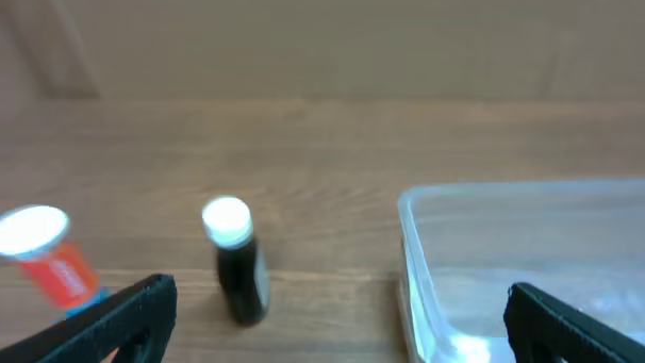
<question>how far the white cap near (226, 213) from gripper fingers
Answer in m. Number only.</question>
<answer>0.17</answer>
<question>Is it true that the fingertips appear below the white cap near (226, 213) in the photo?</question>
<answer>yes</answer>
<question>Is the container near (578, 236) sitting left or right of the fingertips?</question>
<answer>right</answer>
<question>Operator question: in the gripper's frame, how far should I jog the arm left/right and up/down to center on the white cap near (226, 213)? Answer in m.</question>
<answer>0.08 left, 0.06 down</answer>
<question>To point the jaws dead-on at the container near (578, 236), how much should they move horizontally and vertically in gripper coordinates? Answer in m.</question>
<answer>0.23 right, 0.13 down</answer>
